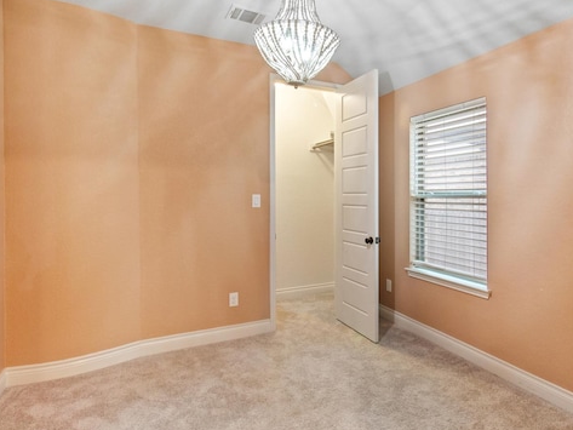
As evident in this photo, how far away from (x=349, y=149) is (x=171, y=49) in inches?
64.8

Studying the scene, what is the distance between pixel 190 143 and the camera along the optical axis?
315 centimetres

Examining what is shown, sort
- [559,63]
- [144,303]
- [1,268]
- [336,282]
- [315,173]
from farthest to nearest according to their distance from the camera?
[315,173] → [336,282] → [144,303] → [1,268] → [559,63]

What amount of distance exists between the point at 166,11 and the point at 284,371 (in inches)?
103

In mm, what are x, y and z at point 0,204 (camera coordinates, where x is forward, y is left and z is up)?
(2577, 1740, 73)

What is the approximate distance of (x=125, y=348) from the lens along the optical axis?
301 cm

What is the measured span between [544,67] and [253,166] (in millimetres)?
2214

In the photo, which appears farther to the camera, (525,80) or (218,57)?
(218,57)

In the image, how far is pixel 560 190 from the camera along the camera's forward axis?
2077 millimetres

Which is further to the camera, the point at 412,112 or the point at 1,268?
the point at 412,112

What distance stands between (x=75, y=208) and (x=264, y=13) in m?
1.87

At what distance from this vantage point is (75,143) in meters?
2.75

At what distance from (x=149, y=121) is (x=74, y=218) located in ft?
2.83

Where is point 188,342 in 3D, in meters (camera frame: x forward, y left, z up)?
(3.22, 0.76, -1.00)

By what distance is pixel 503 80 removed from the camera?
2.39 meters

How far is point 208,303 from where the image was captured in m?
3.28

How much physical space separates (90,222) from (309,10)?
2.01 meters

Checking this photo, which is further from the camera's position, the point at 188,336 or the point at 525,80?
the point at 188,336

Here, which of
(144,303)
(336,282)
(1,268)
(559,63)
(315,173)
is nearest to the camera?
(559,63)

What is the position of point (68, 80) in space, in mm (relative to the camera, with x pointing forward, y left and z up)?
(2716, 1437, 899)

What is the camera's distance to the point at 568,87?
2.00m

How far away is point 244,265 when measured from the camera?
3.39m

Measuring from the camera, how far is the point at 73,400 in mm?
2498
